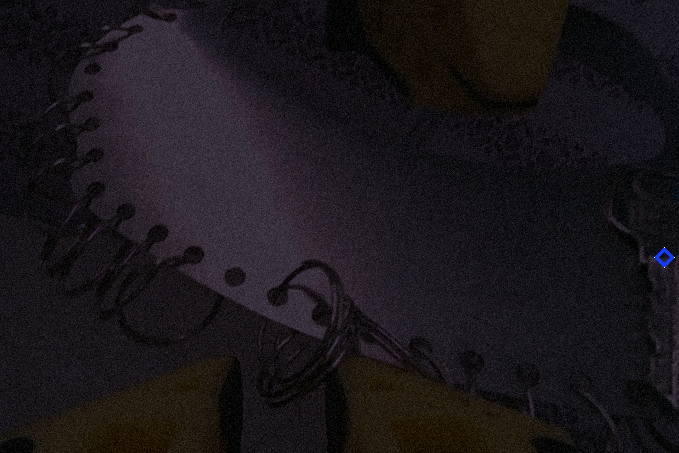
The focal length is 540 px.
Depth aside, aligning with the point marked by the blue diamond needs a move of 0.07 m to the right and 0.01 m up.
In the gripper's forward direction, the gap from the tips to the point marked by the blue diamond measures 0.02 m.
